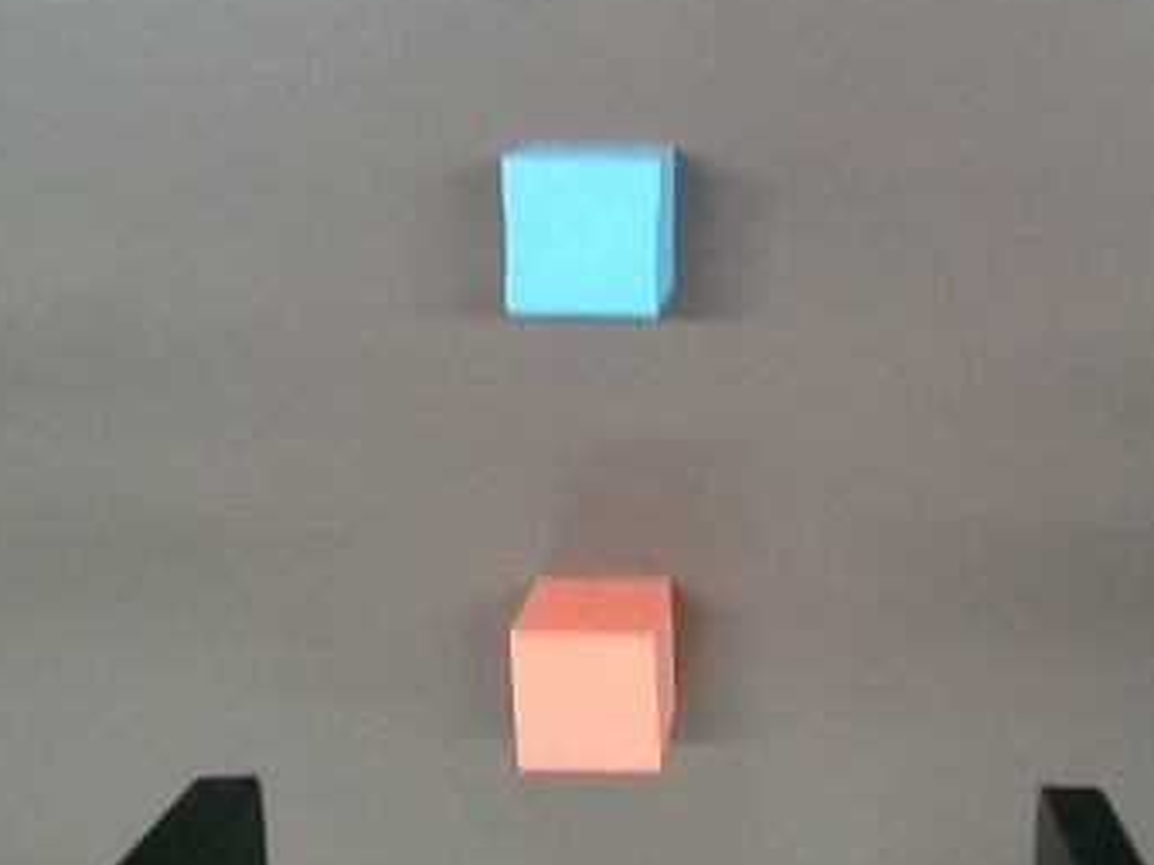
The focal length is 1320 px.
Jaw opening for the blue block located at [587, 209]?
A: 6.2 cm
B: 12.2 cm
=> A
Tell me the distance from the camera to the blue block located at [587, 209].
A: 49.3 cm
B: 9.8 cm
C: 28.8 cm
D: 16.8 cm
=> A
